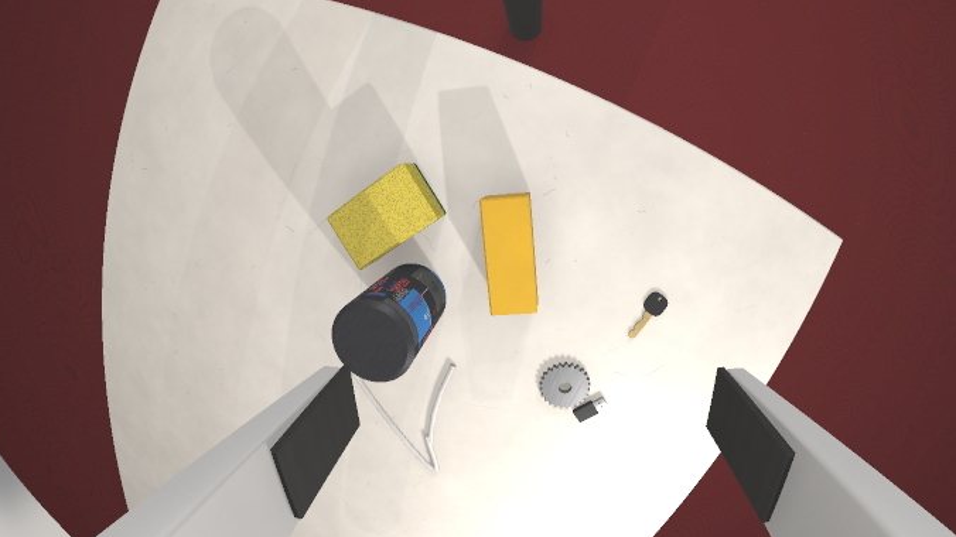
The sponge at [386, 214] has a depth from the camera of 14.1 inches.
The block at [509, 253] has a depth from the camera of 13.9 inches.
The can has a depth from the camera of 11.6 inches.
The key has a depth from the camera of 16.1 inches.
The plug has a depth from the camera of 17.0 inches.
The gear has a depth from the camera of 16.7 inches.
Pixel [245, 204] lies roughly 17.3 inches from the fingertips.
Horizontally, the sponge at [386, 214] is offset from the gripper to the left.
